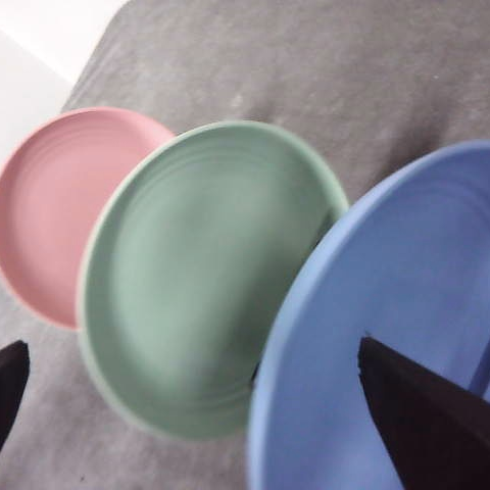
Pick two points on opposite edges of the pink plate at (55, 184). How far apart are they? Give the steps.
Actual size ≈ 17.9 cm
Edge pixels: (15, 296), (110, 107)
Size in the image = √((110 - 15)² + (296 - 107)²) = 212 px
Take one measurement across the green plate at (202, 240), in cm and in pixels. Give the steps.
Actual size ≈ 18.8 cm
Edge pixels: (127, 416), (264, 123)
Size in the image = √((264 - 127)² + (416 - 123)²) = 323 px
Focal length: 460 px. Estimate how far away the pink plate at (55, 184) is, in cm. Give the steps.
Depth = focal length · actual size / size in the image = 460 · 17.9 / 212 = 38.8 cm
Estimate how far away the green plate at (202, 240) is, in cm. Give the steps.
Depth = focal length · actual size / size in the image = 460 · 18.8 / 323 = 26.8 cm
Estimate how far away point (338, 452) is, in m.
0.194
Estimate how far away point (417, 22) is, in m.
0.407
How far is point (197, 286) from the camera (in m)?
0.295
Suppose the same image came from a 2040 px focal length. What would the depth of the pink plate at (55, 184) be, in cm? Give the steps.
Depth = focal length · actual size / size in the image = 2040 · 17.9 / 212 = 172.2 cm
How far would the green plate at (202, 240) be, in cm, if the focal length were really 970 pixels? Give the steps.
Depth = focal length · actual size / size in the image = 970 · 18.8 / 323 = 56.5 cm
